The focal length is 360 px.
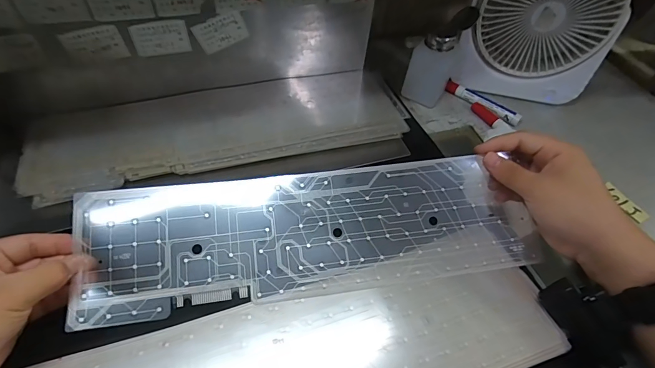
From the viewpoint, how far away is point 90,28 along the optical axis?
1.264 ft

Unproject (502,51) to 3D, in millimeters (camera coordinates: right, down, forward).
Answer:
(248, -188, 505)

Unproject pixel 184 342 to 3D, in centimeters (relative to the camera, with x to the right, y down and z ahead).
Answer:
(-11.3, 12.5, 28.1)

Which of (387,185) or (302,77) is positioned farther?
(302,77)

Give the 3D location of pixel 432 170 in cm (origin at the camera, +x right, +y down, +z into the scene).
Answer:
(10.3, -1.3, 34.8)

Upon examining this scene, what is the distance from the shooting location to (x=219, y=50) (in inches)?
17.60

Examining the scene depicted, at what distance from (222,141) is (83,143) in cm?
16.0

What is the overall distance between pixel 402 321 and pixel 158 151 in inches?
12.56

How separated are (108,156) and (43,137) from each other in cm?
8.6

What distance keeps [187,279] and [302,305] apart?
10.0cm

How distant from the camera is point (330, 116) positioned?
1.523ft

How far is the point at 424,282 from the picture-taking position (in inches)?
12.77

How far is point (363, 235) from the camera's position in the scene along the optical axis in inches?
13.08

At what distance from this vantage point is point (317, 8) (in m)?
0.45

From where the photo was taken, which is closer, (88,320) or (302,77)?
(88,320)

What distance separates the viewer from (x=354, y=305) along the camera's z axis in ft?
1.00

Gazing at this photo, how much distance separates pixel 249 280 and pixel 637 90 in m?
0.67

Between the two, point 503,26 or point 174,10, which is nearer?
point 174,10

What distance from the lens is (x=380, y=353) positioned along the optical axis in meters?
0.28

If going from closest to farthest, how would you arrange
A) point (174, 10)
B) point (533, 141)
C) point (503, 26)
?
1. point (533, 141)
2. point (174, 10)
3. point (503, 26)

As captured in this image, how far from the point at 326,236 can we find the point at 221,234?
0.09m

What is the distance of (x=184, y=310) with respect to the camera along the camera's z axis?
11.55 inches

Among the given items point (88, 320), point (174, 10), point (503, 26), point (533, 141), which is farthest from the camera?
point (503, 26)
